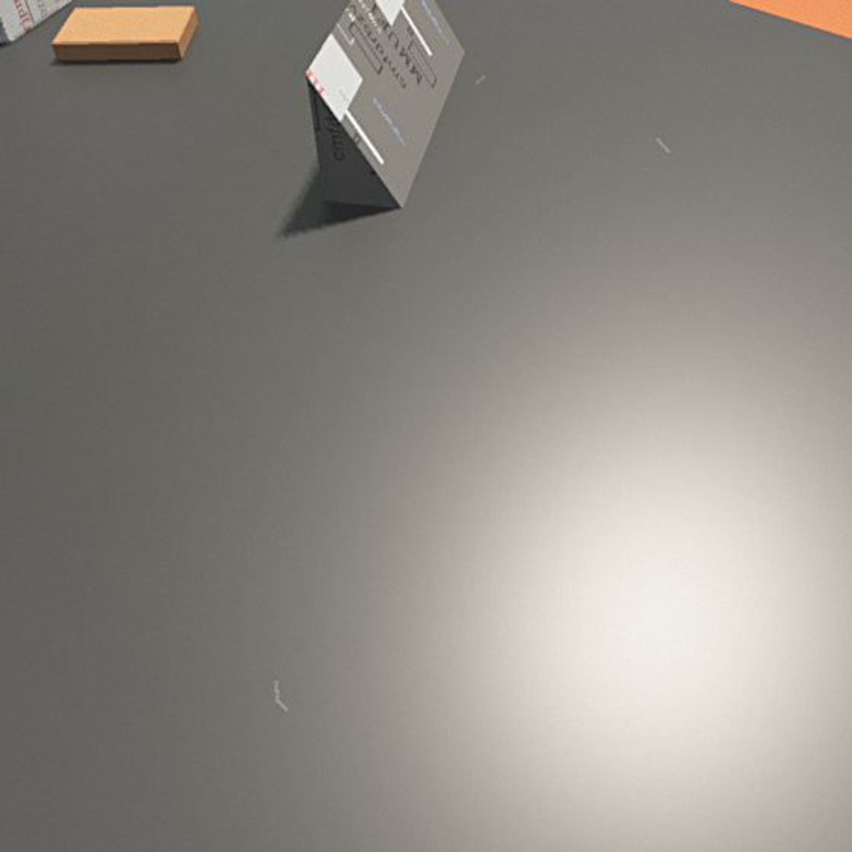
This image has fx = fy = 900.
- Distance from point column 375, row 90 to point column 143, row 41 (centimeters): 13.2 centimetres
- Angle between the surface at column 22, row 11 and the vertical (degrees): 0 degrees
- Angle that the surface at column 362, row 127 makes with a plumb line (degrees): 32 degrees
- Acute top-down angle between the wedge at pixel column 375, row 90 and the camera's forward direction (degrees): 14 degrees
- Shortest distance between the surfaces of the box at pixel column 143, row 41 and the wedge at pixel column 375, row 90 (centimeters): 9.0 centimetres
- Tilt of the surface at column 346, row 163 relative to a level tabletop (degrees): 90 degrees
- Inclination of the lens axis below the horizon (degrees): 48 degrees
